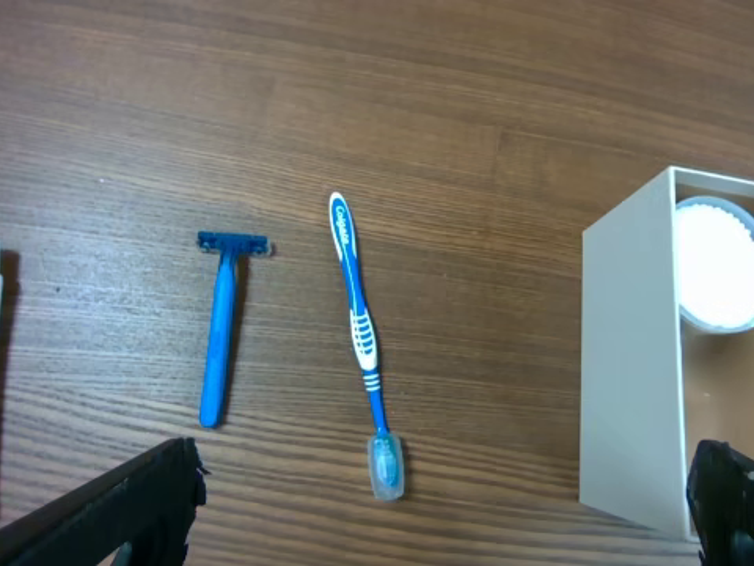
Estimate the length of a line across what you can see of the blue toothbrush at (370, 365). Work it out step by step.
True size ~ 18.1 cm
Edge pixels: (344, 200), (391, 498)
Apparent size = sqrt((391 - 344)**2 + (498 - 200)**2) = 302 px
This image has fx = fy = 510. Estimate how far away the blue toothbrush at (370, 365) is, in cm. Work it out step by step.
Distance from the camera = focal length * true size / apparent size = 510 * 18.1 / 302 = 30.6 cm
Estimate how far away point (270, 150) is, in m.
0.335
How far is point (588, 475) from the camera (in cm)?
31.2
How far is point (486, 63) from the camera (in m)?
0.388
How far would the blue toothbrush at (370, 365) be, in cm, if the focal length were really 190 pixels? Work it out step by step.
Distance from the camera = focal length * true size / apparent size = 190 * 18.1 / 302 = 11.4 cm
